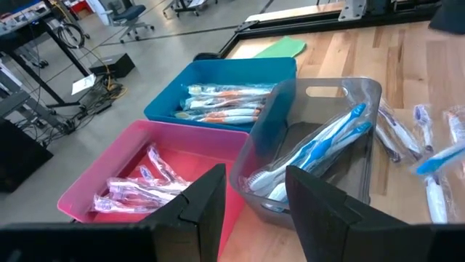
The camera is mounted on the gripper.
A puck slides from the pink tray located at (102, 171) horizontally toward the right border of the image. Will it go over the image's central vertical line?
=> yes
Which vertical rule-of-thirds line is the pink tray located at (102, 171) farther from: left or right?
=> right
